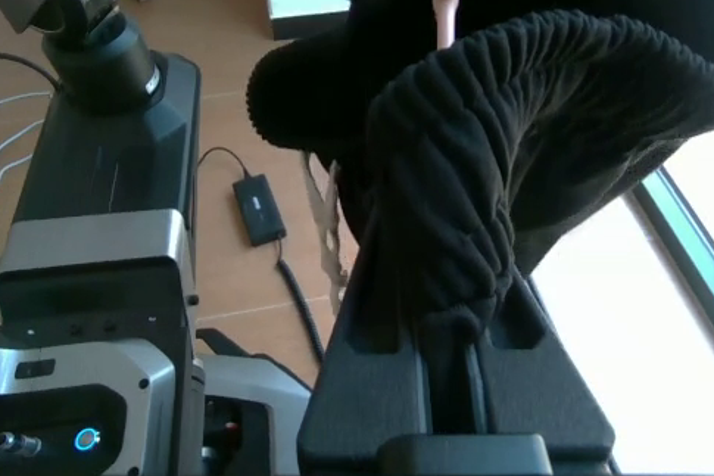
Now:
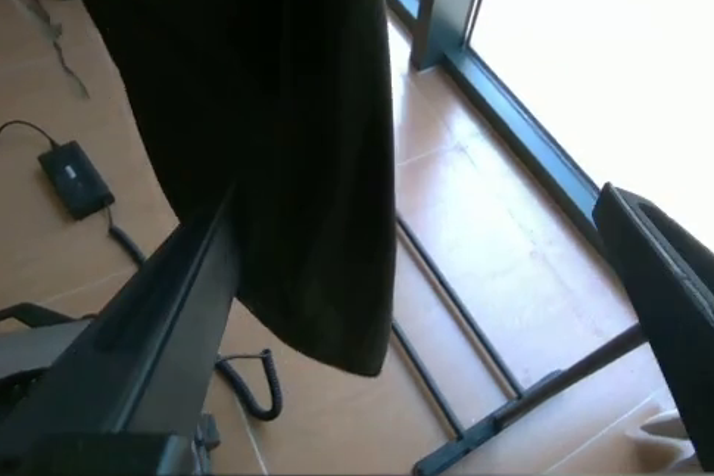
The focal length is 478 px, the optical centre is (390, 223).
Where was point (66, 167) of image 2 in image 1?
[253, 197]
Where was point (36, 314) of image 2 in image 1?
[219, 341]
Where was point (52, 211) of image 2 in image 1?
[235, 234]
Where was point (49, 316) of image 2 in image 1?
[228, 345]
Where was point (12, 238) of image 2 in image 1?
[200, 251]
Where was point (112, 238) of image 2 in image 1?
[278, 269]
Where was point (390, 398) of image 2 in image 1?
out of view
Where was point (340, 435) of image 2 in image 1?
out of view
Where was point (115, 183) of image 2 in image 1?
[289, 219]
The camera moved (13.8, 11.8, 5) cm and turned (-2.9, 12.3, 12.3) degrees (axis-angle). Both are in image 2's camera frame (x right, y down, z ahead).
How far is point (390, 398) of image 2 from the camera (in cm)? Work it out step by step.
Match in image 1: out of view, so can't triangulate
Estimated depth ≈ 100.1 cm
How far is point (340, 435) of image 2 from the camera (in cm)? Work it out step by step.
Match in image 1: out of view, so can't triangulate
Estimated depth ≈ 96.0 cm
